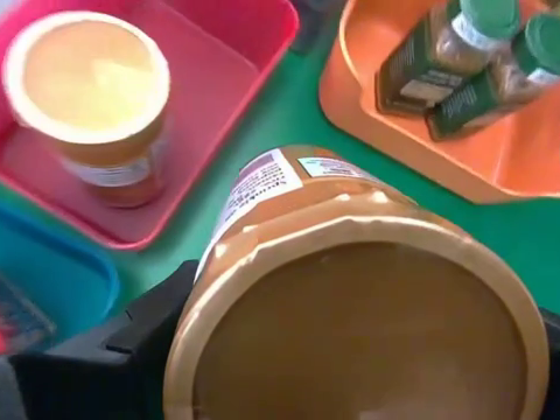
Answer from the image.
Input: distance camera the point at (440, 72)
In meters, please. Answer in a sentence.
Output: The point at (440, 72) sits 0.262 meters from the camera.
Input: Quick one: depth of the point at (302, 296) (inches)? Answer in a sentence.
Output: The point at (302, 296) is at a depth of 2.4 inches.
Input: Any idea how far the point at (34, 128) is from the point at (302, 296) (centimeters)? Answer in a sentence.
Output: The Euclidean distance from the point at (34, 128) to the point at (302, 296) measures 13.4 centimeters.
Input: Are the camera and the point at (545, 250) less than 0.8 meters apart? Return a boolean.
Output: True
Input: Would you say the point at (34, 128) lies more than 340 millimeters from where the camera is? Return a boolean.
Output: False
